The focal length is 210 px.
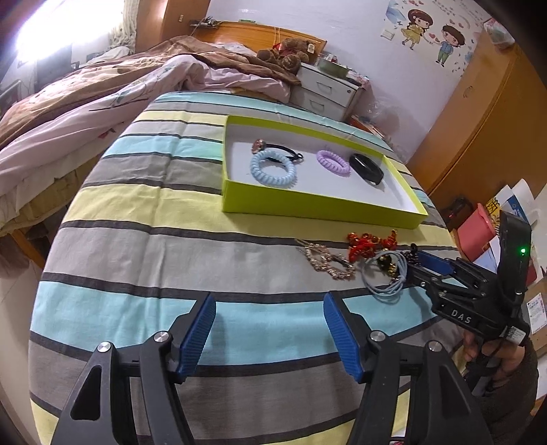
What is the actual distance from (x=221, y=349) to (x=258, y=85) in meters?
1.149

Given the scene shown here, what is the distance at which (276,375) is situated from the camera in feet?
0.379

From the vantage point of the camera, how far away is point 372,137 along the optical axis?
18.30 inches

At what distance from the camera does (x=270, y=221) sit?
7.57 inches

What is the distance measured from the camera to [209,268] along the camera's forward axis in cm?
14.9

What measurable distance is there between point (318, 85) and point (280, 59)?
0.333 m

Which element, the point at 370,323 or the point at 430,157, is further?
the point at 430,157

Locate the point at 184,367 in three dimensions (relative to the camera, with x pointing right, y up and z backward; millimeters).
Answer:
(-32, -48, -63)

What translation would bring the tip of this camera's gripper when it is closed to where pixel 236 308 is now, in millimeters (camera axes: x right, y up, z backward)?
(-24, -12, -6)

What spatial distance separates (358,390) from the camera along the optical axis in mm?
118

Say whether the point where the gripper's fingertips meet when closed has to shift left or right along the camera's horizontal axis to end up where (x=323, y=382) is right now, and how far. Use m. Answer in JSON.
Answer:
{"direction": "right", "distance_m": 0.037}

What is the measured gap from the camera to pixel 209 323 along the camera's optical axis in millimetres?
101

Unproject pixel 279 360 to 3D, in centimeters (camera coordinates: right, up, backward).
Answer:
(0.5, -7.9, -12.2)

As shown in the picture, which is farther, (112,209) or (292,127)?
(292,127)

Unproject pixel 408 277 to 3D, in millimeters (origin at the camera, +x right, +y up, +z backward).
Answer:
(148, -41, -190)

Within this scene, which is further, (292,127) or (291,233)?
(292,127)

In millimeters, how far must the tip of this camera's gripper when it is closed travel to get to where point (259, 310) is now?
19

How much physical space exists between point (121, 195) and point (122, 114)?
0.503 meters

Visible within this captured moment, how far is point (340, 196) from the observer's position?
246mm

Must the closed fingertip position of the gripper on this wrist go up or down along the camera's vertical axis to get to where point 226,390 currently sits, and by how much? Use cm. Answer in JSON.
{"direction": "down", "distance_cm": 5.6}

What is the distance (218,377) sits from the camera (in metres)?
0.105

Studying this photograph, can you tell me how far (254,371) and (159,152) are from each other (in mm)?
234

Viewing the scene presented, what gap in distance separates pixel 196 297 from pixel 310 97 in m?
1.408

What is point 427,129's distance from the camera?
116.4cm

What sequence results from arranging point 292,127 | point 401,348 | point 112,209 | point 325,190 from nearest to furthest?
1. point 401,348
2. point 112,209
3. point 325,190
4. point 292,127

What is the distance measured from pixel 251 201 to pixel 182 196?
6.5 cm

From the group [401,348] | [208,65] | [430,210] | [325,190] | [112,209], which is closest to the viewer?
[401,348]
